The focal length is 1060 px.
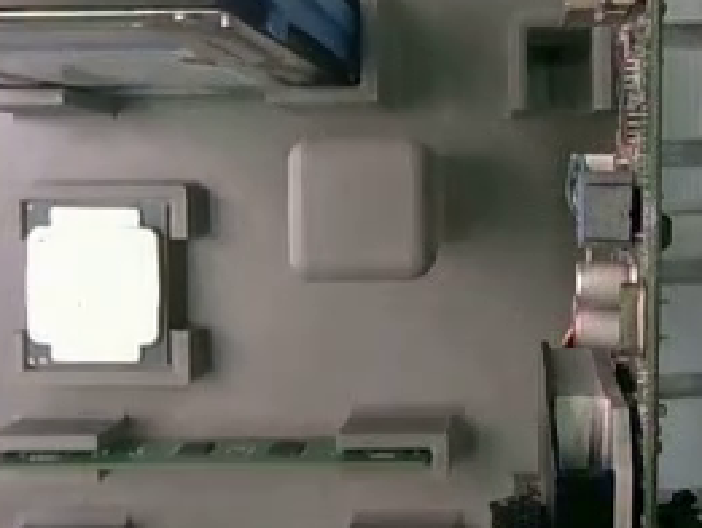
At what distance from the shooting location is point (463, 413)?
0.361 metres

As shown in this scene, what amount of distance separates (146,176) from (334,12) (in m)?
0.104

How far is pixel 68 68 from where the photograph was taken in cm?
29.2

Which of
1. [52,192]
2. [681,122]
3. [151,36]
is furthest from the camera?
[52,192]

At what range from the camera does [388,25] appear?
0.333 m

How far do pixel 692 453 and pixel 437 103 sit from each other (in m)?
0.148

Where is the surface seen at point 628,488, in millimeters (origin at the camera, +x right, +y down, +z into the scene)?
(36, 29, 136)

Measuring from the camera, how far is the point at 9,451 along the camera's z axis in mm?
363

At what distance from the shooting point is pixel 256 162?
36.4 centimetres

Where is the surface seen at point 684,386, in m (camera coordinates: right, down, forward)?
(0.114, 0.042, 0.353)

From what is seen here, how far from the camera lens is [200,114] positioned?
0.365 m

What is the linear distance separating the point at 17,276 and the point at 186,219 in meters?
0.061

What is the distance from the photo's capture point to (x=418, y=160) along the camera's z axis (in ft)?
0.712

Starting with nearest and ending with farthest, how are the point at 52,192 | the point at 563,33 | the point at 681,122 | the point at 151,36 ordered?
the point at 151,36 → the point at 563,33 → the point at 681,122 → the point at 52,192

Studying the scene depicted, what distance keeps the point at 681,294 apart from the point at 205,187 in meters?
0.165

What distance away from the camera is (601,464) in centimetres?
14.0

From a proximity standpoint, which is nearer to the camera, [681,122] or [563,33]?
[563,33]

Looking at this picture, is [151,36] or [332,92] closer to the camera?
[151,36]

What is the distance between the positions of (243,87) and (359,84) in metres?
0.038

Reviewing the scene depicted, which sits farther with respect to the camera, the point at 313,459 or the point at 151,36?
the point at 313,459

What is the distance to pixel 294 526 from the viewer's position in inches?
14.57

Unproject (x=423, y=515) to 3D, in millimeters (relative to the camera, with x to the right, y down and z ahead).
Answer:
(25, 85, 362)

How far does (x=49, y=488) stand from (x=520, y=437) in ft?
0.523
